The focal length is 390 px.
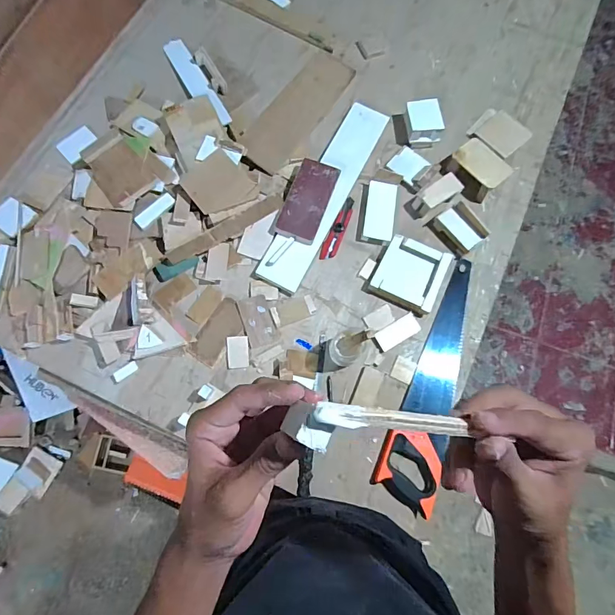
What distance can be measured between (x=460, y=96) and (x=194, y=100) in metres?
0.652

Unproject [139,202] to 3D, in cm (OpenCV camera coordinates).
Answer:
(-36.7, -22.9, 84.9)

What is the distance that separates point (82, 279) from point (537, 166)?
106.7 cm

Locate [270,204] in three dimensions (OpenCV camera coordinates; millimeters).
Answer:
(-81, -225, 849)

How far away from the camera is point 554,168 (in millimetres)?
1576

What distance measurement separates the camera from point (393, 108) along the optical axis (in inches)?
38.24

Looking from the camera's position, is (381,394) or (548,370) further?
(548,370)

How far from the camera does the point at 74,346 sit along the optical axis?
31.71 inches

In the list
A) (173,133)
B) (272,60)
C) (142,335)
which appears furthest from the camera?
(272,60)

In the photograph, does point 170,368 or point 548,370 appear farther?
point 548,370

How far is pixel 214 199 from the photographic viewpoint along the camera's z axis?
2.739 ft

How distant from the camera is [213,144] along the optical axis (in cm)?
84.9

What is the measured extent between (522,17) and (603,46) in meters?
1.047

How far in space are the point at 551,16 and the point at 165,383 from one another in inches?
53.44

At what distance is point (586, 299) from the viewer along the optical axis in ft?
4.711

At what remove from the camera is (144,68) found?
98.7cm

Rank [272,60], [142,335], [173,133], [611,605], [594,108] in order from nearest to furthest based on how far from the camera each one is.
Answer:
[142,335] < [173,133] < [272,60] < [611,605] < [594,108]

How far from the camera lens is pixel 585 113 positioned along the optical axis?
65.45 inches

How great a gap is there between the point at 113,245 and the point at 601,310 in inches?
63.44

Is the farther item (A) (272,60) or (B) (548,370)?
(B) (548,370)

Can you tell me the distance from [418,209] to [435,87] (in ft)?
1.156

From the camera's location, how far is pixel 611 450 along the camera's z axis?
136.0 cm

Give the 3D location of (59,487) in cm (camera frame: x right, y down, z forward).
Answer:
(-85.5, 62.3, 134.5)
